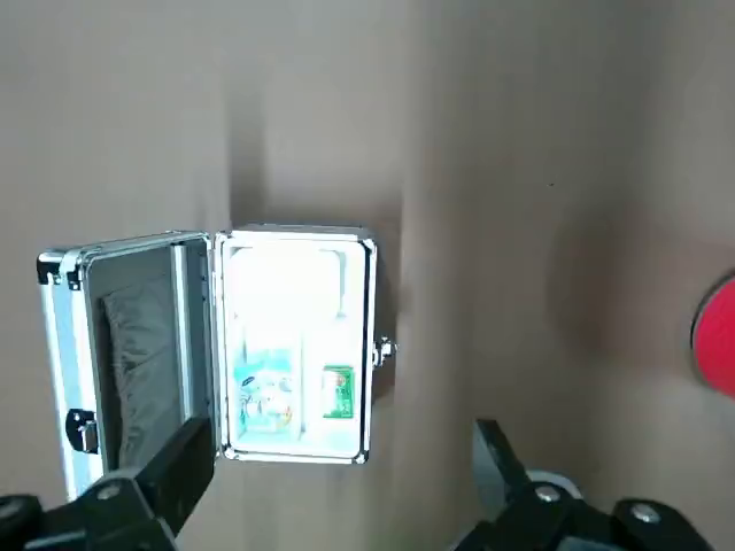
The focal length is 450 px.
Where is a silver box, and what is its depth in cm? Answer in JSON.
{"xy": [241, 327], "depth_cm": 49.0}
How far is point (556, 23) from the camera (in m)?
0.51
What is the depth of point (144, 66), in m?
0.52
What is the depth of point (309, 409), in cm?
51.4
